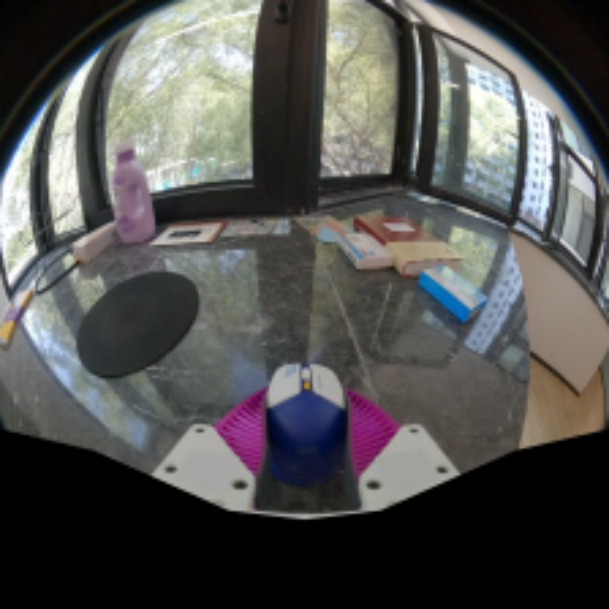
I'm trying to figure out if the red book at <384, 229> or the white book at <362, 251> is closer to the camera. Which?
white book

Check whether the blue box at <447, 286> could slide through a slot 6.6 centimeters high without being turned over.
yes

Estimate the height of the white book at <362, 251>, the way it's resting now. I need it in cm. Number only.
2.3

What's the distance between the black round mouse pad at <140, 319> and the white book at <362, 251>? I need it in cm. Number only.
35.8

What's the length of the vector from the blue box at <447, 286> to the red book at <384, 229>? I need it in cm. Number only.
19.5

